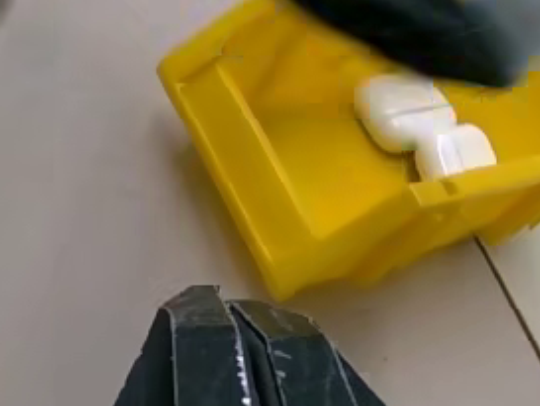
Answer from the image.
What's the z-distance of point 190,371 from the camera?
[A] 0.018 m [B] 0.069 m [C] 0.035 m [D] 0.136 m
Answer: B
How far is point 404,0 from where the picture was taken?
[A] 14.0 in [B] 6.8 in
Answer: B
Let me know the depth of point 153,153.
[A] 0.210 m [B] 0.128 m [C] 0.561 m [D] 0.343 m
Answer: D
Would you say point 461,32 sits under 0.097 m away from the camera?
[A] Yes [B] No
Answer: B
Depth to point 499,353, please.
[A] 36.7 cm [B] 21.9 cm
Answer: A
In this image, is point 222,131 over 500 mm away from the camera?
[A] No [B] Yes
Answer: A
